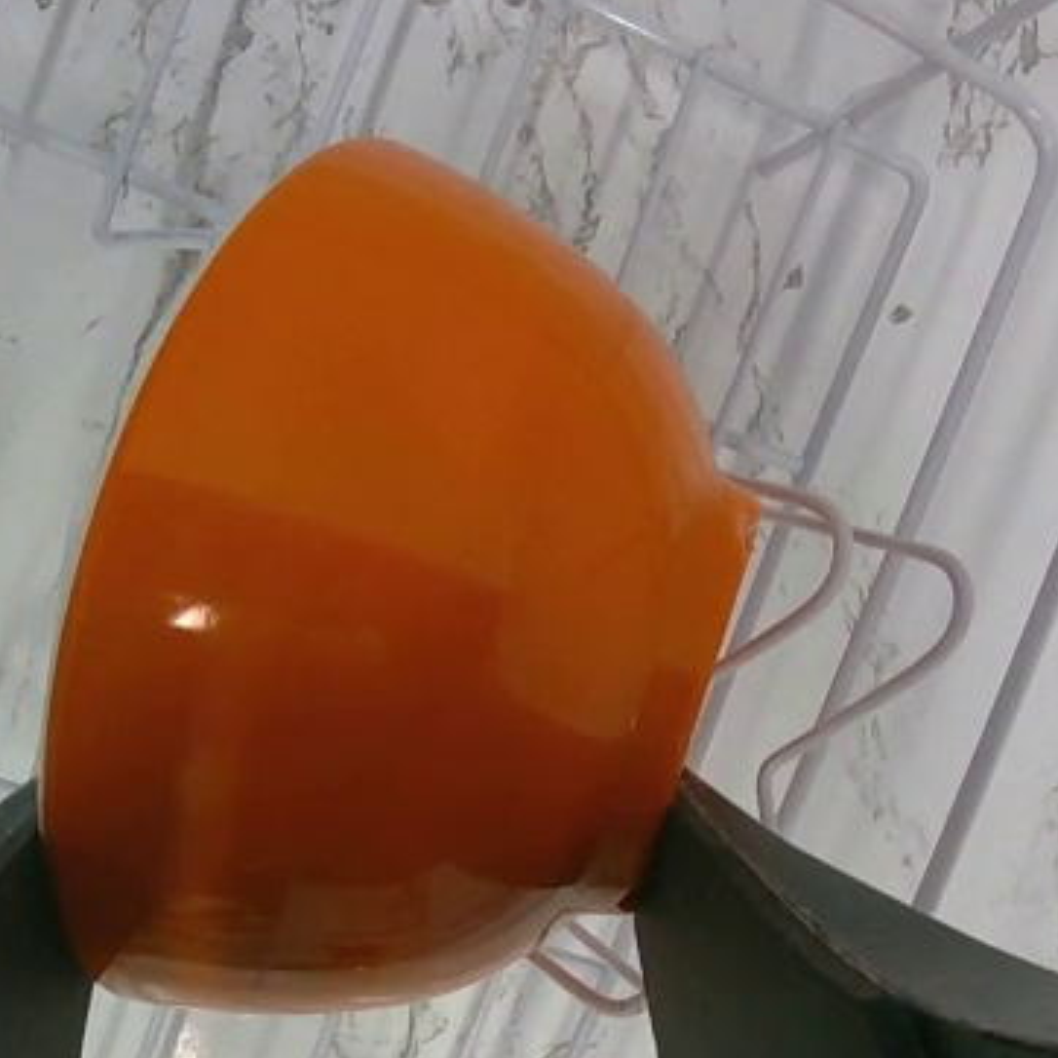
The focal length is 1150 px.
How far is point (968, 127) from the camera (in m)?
0.244
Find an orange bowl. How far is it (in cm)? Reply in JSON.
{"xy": [416, 559], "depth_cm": 11.4}
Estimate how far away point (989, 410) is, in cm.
25.3
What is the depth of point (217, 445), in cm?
11.1
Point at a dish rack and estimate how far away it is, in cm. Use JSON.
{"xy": [448, 36], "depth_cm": 22.3}
